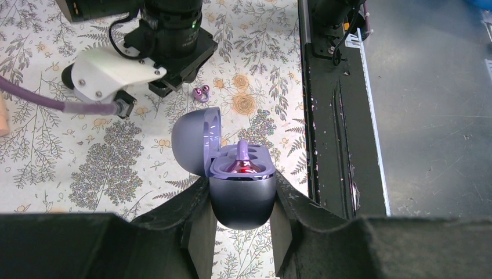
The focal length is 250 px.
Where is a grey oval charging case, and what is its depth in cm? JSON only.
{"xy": [243, 192], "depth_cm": 9.3}
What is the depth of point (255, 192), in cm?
9.4
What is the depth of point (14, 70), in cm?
35.7
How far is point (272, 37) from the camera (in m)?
0.478
